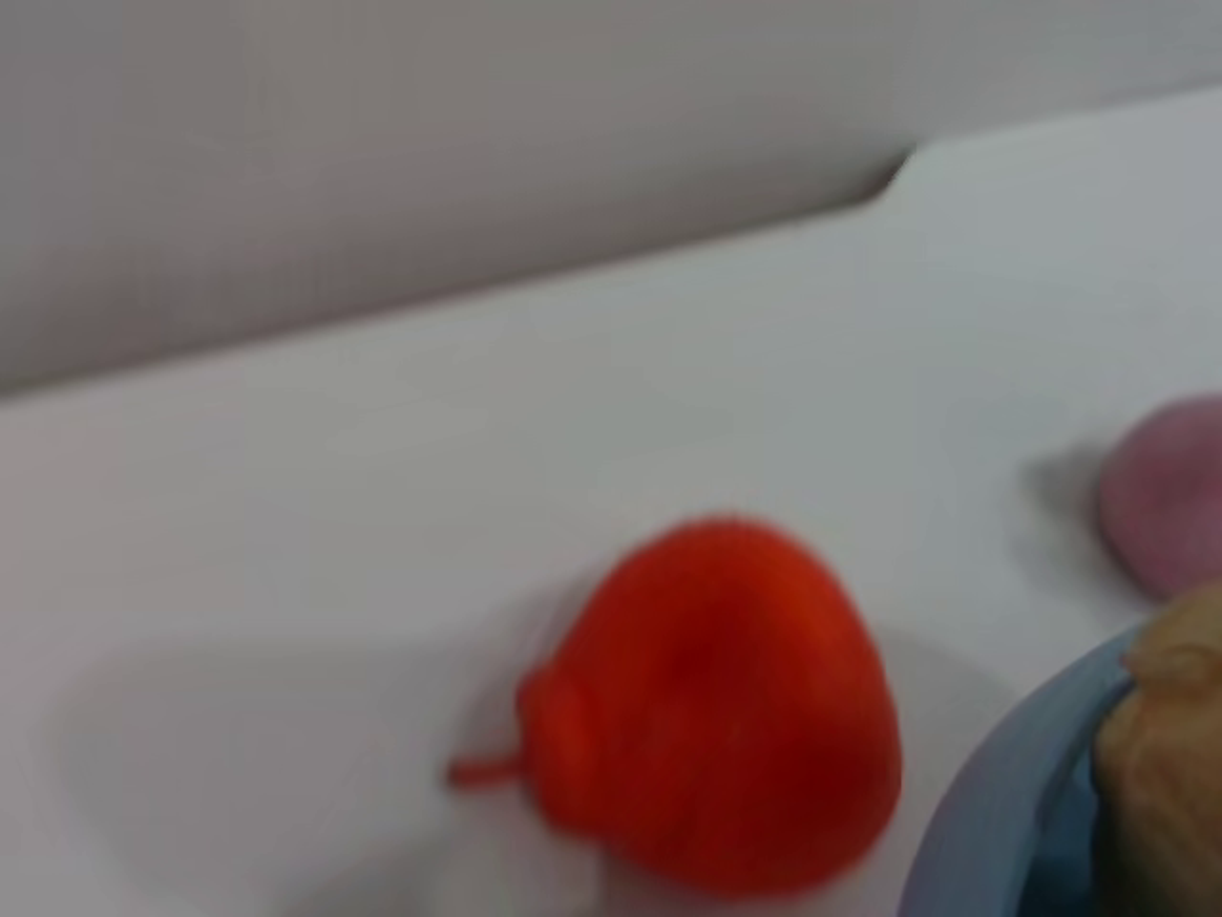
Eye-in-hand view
The physical width of the red toy seen at (711, 730) comes out to 80 mm.
The red toy seen at (711, 730) is at a depth of 243 mm.
